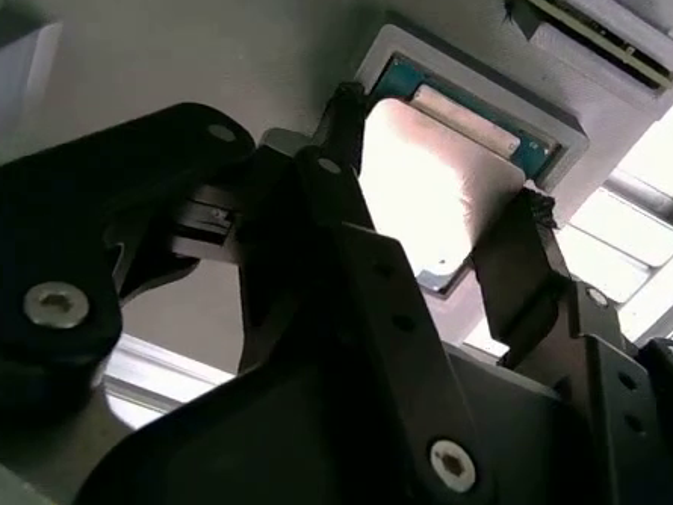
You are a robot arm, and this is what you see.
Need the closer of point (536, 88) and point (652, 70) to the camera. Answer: Point (652, 70).
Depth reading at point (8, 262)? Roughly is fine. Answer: 0.07 m.
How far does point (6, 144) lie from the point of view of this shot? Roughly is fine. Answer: 0.17 m.
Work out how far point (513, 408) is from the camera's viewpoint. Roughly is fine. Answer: 0.08 m.
